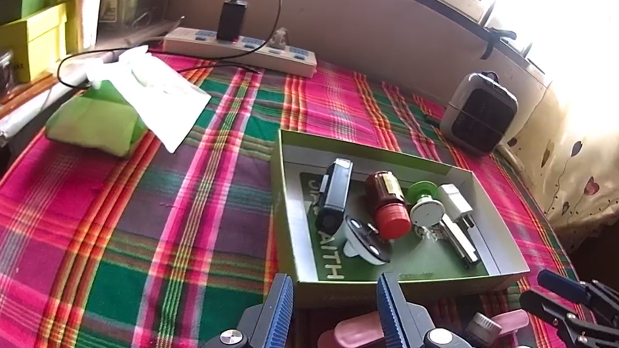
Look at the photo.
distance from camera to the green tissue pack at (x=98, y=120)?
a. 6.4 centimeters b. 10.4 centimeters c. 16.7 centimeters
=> c.
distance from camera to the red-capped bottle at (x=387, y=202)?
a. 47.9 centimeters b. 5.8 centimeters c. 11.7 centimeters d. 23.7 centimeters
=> d.
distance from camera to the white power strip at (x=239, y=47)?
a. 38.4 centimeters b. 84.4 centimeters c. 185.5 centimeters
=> a.
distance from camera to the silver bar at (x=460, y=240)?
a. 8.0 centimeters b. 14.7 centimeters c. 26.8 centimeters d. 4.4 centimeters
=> c.
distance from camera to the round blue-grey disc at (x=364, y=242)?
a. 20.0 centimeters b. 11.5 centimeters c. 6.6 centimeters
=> a.
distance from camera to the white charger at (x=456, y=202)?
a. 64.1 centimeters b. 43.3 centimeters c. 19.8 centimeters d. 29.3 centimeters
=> d.
